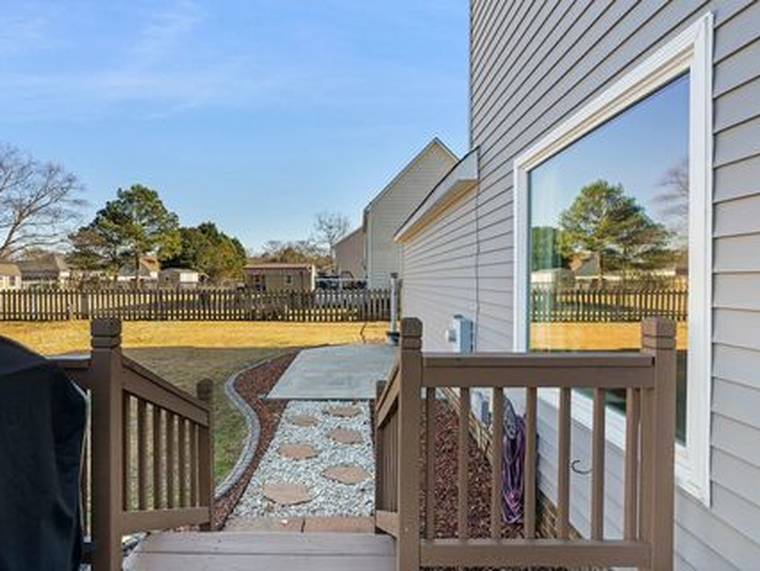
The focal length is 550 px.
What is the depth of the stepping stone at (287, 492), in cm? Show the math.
Opposite edges: (263, 493), (310, 493)
True span ≈ 37.0 cm
Span in the image = 310 − 263 = 47 px
Distance from the camera = focal length × true span / span in the image = 550 × 37.0 / 47 = 433.0 cm
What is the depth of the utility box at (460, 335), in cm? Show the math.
Opposite edges: (460, 314), (460, 352)
True span ≈ 38.1 cm
Span in the image = 352 − 314 = 38 px
Distance from the camera = focal length × true span / span in the image = 550 × 38.1 / 38 = 551.4 cm
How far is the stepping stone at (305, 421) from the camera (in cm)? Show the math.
Opposite edges: (289, 420), (317, 420)
True span ≈ 32.5 cm
Span in the image = 317 − 289 = 28 px
Distance from the camera = focal length × true span / span in the image = 550 × 32.5 / 28 = 638.4 cm
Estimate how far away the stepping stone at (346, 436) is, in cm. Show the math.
Opposite edges: (329, 435), (363, 437)
True span ≈ 35.3 cm
Span in the image = √((363 − 329)² + (437 − 435)²) = 34 px
Distance from the camera = focal length × true span / span in the image = 550 × 35.3 / 34 = 571.0 cm
